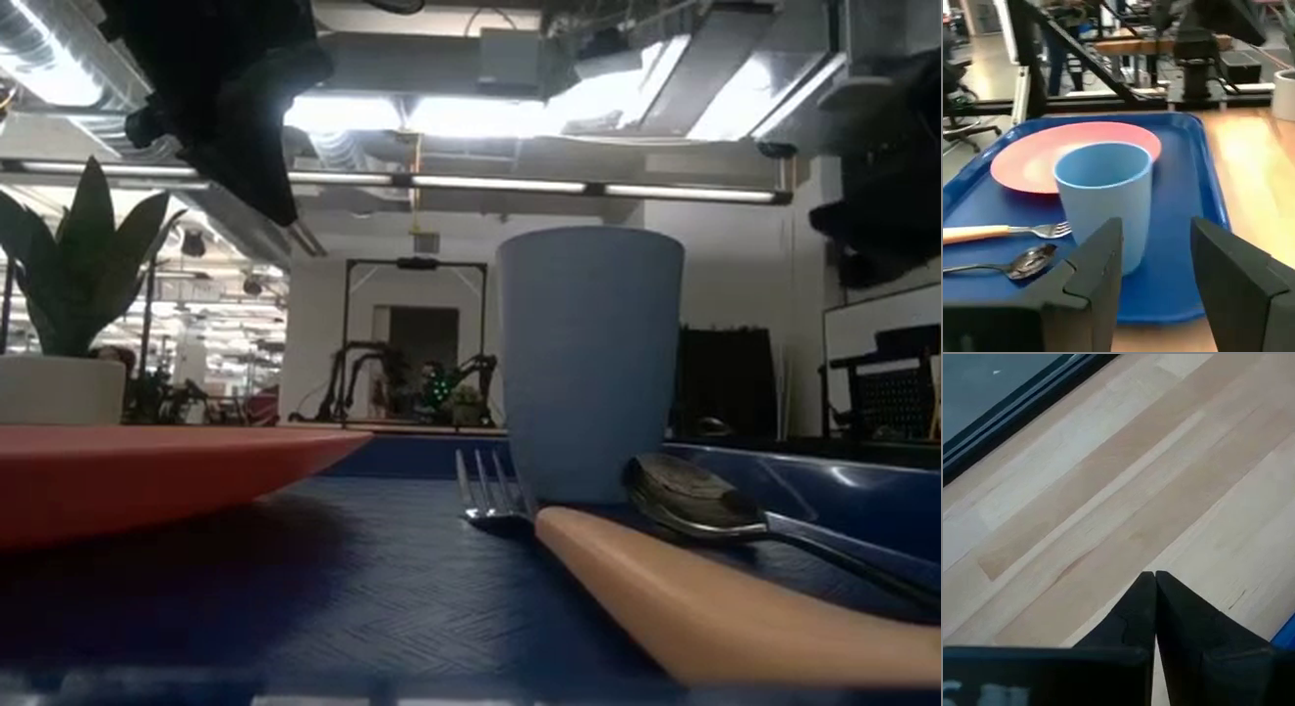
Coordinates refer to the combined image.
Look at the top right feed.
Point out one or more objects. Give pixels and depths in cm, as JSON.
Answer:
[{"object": "cup", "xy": [1103, 203], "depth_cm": 23.4}]

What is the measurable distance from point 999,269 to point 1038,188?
0.137m

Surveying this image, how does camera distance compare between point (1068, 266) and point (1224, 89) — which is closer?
point (1068, 266)

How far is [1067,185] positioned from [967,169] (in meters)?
0.311

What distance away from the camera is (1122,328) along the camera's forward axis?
240mm

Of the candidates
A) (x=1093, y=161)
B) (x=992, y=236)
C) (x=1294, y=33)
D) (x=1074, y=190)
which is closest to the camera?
(x=1074, y=190)

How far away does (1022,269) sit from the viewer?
0.954 ft

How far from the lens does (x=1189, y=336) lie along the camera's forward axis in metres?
0.228

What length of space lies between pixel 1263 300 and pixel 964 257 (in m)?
0.330

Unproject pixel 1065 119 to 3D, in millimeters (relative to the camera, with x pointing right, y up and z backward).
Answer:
(-109, 119, -658)

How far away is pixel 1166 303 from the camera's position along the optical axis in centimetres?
25.3

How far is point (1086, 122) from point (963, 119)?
0.419 m

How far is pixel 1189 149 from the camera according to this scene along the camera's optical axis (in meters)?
0.501

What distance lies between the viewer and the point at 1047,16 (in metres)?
0.704

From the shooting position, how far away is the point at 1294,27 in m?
0.544

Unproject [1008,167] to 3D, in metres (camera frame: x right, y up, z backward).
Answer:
(-0.164, 0.012, -0.476)

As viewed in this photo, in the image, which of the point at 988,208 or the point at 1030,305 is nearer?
the point at 1030,305

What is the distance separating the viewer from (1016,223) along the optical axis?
0.373 meters
